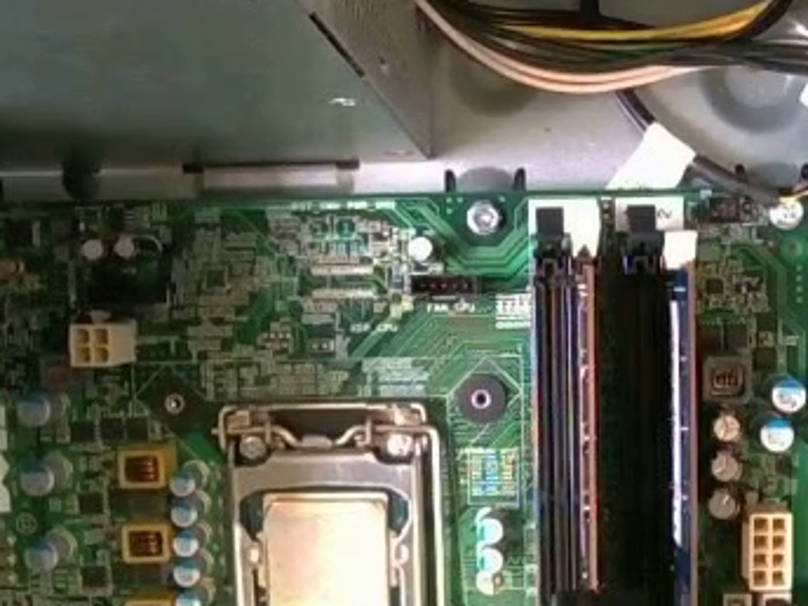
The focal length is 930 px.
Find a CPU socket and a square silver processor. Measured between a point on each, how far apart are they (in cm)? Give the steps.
CPU socket: at (332, 482), depth ≈ 22.2 cm
Square silver processor: at (327, 548), depth ≈ 22.2 cm
Offset in the image plane ≈ 1.6 cm
Depth offset = 22.2 - 22.2 = 0.0 cm
Straight-line distance = √(offset in the image plane² + depth offset²) = √(1.6² + 0.0²) = 1.6 cm
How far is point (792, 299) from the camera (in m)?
0.224
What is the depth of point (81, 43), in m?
0.115
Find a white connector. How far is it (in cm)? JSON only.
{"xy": [97, 344], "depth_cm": 21.4}
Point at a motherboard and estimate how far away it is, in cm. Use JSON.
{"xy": [245, 466], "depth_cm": 22.2}
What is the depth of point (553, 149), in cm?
23.1
